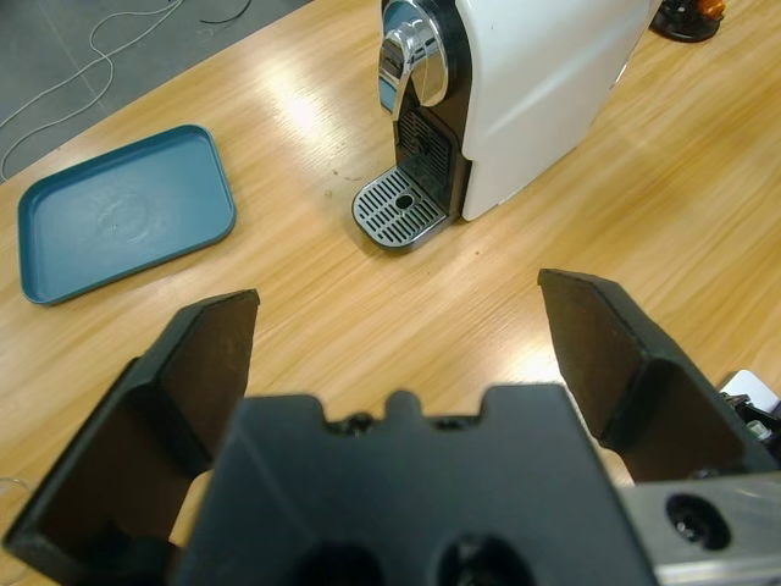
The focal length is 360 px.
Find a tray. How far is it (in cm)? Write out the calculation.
Pixel: (122, 227)
Endpoints: (18, 253), (224, 173)
Apparent size = √((224 − 18)² + (253 − 173)²) = 221 px
Real size ≈ 24.3 cm
Depth = focal length × real size / apparent size = 360 × 24.3 / 221 = 39.6 cm
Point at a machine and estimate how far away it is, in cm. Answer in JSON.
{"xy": [537, 87], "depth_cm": 26.6}
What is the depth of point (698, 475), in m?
0.065
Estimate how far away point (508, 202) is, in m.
0.397
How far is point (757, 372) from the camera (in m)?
0.329
